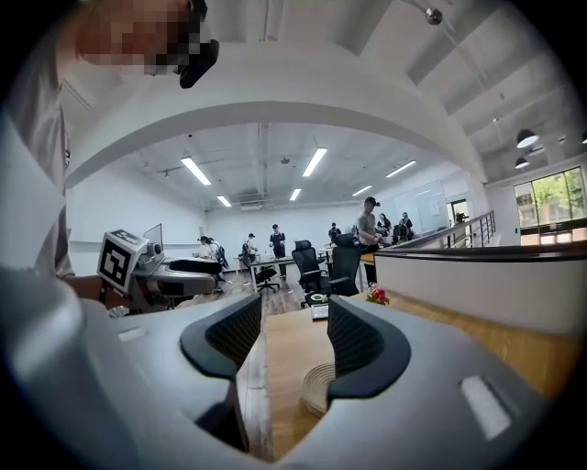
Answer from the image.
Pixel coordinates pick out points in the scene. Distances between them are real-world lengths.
**what is distance between pixel x=240, y=174 and pixel x=359, y=296**
446 cm

**Distance from camera: which is greater, pixel x=323, y=207 or pixel x=288, y=140?**
pixel x=323, y=207

**What depth would a depth sensor at the camera report for pixel x=359, y=296?**
83 cm

**Can you tell if pixel x=309, y=265 is closer to the camera than pixel x=240, y=174?**
yep

**In this picture, how far from the camera is pixel x=321, y=353?**
41 cm

